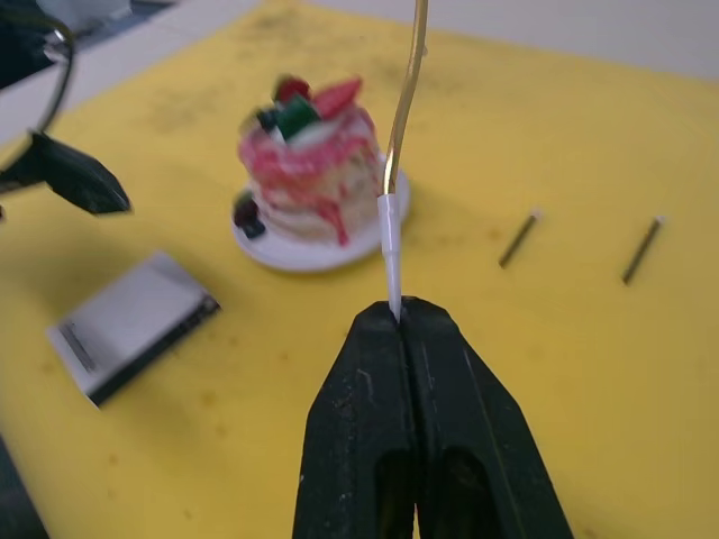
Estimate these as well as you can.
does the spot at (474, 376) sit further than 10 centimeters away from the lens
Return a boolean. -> false
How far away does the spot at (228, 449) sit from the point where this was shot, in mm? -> It's 216 millimeters away.
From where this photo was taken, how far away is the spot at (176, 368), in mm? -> About 250 millimeters.
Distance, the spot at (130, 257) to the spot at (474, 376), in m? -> approx 0.306 meters
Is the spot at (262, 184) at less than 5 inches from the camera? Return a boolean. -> false
